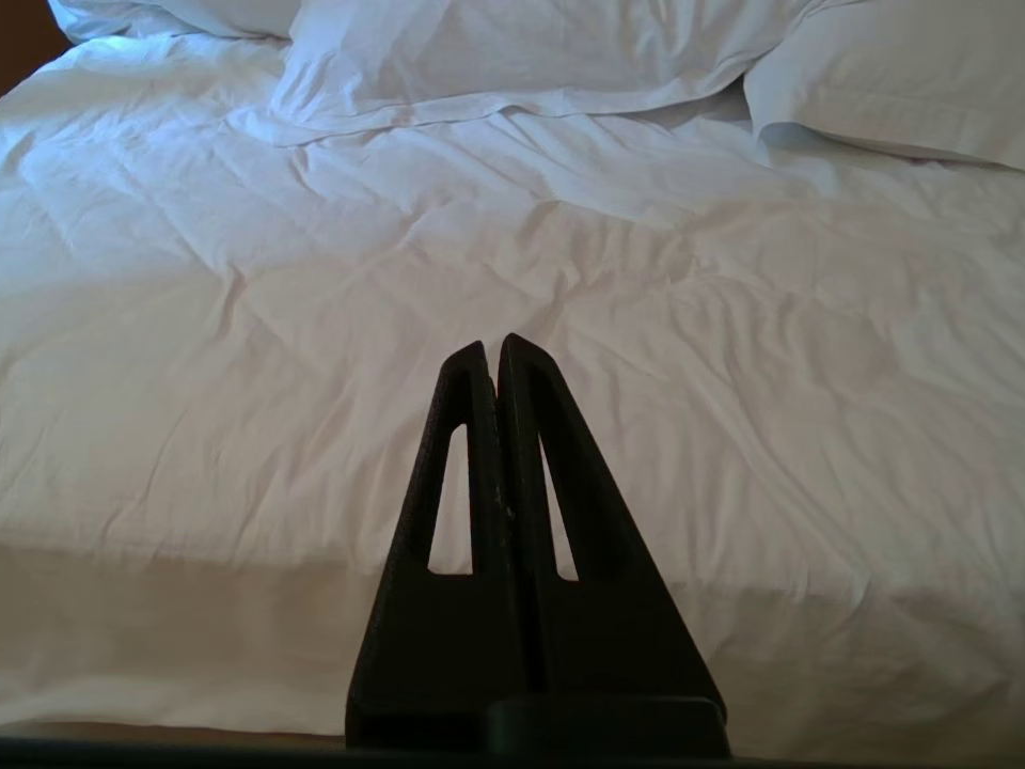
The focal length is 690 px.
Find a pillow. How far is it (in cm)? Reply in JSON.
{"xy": [400, 62], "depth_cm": 90.5}
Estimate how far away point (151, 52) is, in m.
1.130
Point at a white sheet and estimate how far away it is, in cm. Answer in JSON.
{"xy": [101, 343], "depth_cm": 60.3}
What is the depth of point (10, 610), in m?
0.572
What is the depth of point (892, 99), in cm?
77.8
